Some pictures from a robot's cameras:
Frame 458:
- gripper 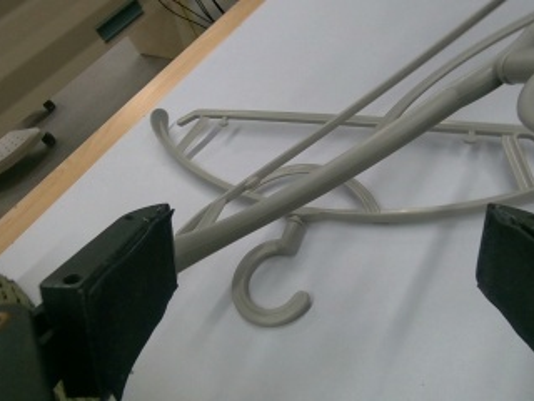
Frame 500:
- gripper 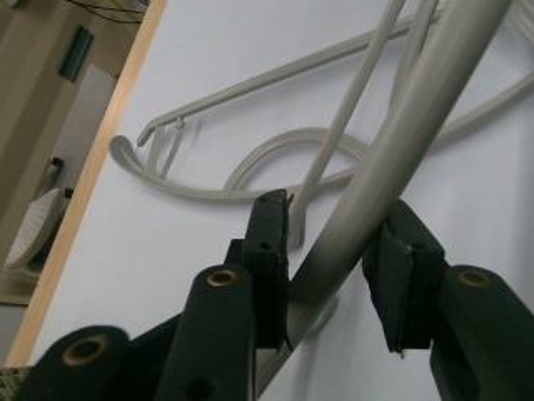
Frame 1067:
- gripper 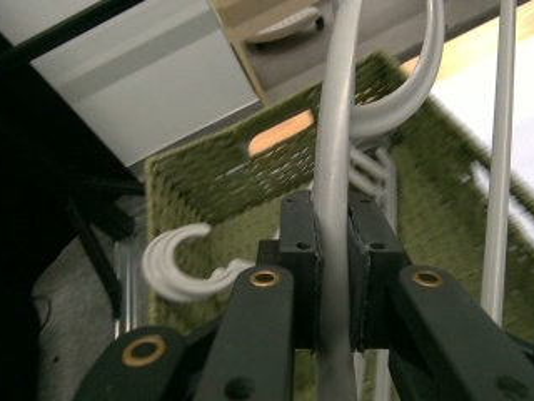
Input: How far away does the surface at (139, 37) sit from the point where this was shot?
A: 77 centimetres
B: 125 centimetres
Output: B
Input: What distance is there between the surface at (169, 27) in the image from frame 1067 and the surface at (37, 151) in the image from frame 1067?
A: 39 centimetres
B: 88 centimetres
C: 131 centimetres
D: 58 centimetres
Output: D
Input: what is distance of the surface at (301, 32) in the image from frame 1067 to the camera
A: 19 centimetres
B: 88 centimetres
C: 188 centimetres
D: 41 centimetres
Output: C
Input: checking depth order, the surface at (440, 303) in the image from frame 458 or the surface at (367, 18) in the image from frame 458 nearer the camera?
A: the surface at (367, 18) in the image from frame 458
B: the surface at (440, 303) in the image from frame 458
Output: B
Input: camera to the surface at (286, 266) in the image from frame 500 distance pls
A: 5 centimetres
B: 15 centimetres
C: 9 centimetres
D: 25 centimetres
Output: C
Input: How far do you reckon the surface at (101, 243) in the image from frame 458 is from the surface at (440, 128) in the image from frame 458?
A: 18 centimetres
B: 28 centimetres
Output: B
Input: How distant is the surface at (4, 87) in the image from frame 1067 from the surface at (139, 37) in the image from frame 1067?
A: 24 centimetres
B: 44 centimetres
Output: B
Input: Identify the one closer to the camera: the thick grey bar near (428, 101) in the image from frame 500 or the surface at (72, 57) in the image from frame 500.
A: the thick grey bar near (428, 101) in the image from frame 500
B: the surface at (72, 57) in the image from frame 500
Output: A
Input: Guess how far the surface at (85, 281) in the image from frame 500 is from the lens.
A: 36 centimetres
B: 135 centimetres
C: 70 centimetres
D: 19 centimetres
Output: A
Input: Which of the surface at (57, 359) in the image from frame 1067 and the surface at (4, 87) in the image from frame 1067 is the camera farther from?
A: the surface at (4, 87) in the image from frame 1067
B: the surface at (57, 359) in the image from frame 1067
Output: B
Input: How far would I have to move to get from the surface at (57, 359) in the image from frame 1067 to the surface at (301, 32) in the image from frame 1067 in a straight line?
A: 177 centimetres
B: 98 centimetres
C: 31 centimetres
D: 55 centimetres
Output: A
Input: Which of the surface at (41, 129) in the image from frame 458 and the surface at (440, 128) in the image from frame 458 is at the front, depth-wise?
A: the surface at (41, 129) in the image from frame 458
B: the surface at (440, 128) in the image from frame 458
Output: B
